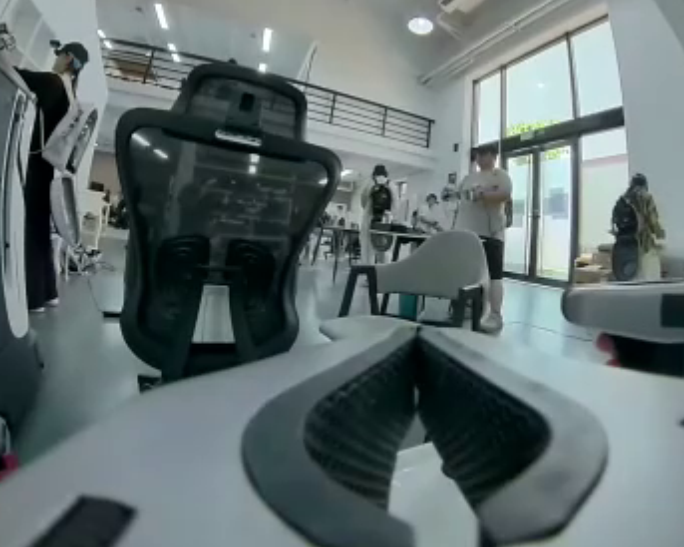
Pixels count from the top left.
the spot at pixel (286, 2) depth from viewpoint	4808 millimeters.
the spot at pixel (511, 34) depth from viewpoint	3702 millimeters.
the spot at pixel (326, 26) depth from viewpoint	5207 millimeters.
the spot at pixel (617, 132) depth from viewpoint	2738 millimeters.
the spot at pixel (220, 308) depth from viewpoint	776 millimeters.
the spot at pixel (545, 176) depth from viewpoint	4162 millimeters.
